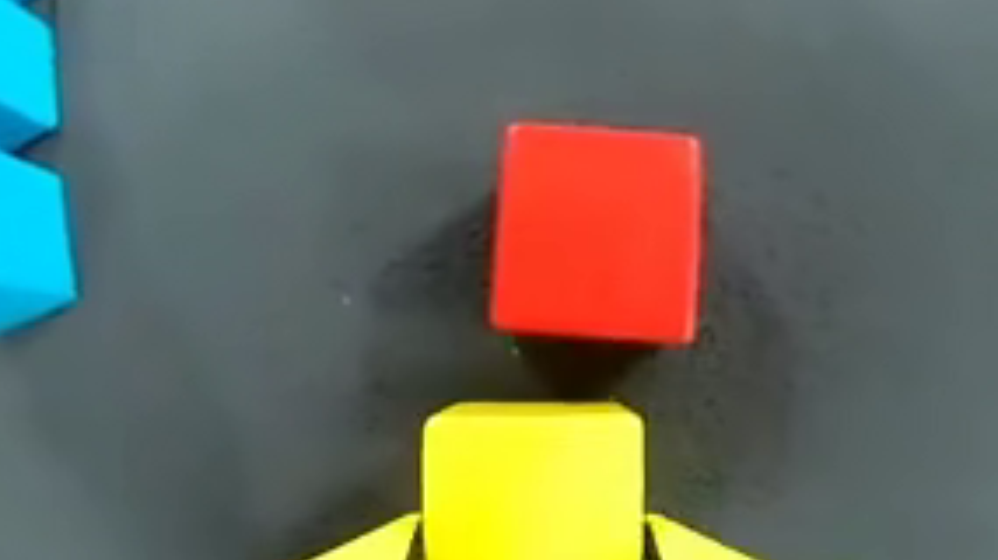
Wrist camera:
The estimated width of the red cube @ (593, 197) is 2.9 centimetres.
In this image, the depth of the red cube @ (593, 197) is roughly 10.8 centimetres.
